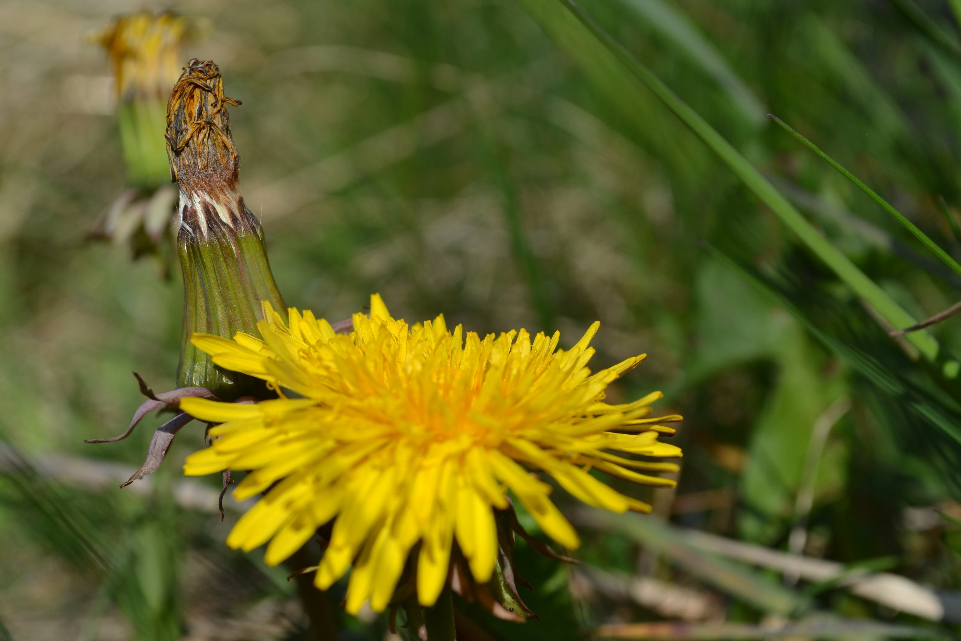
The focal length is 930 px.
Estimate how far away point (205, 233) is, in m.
0.075
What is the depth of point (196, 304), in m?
0.075
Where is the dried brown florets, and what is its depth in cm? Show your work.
Location: (201, 132)
Opposite edges: (195, 59), (208, 193)
Size in pixels = sqrt((208 - 195)^2 + (193 - 59)^2) = 135 px
True size: about 1.1 cm
Distance = focal length * true size / size in pixels = 930 * 1.1 / 135 = 7.6 cm
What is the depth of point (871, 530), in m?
0.109
